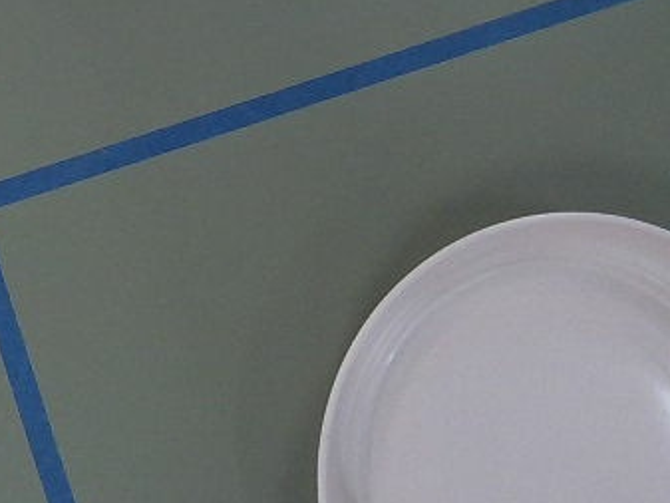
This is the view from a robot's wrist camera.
How much distance separates the camera from the spot at (x=577, y=162)? [cm] Answer in a sentence. The depth of the spot at (x=577, y=162) is 39.7 cm.
How much distance separates the camera from the spot at (x=563, y=362)? [cm] Answer in a sentence. The depth of the spot at (x=563, y=362) is 39.1 cm.
How much distance separates the camera from the spot at (x=201, y=30)? [cm] Answer in a sentence. The depth of the spot at (x=201, y=30) is 37.2 cm.
How much distance separates the camera from the spot at (x=323, y=434)? [cm] Answer in a sentence. The depth of the spot at (x=323, y=434) is 35.5 cm.
How much distance separates the camera from the spot at (x=291, y=219)? [cm] Answer in a sentence. The depth of the spot at (x=291, y=219) is 37.9 cm.
How much distance separates the camera from the spot at (x=500, y=259)? [cm] Answer in a sentence. The depth of the spot at (x=500, y=259) is 37.7 cm.
